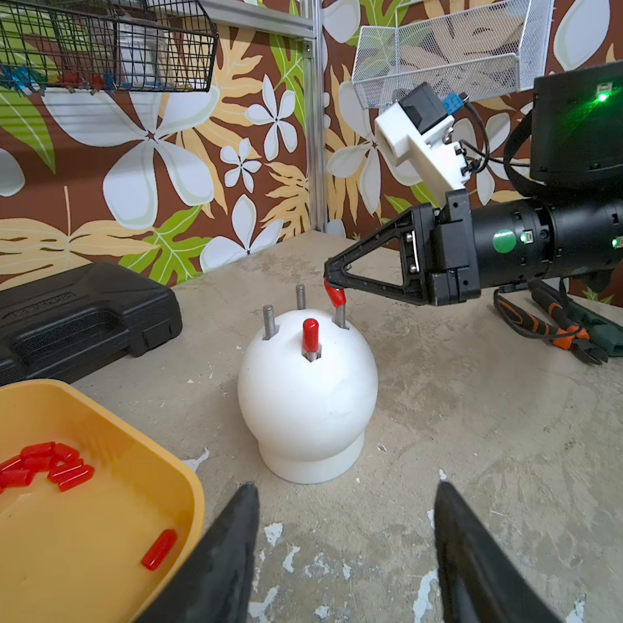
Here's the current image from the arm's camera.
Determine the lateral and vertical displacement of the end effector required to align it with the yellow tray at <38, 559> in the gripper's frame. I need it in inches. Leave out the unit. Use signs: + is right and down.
-8.3, 6.4
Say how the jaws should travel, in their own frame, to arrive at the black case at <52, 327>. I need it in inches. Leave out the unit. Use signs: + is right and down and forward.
-12.6, 4.0, 10.4
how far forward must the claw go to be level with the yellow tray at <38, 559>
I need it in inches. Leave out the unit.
3.0
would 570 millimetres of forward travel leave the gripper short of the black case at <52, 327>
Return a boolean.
false
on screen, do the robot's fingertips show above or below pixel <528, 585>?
above
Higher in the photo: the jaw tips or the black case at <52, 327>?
the black case at <52, 327>
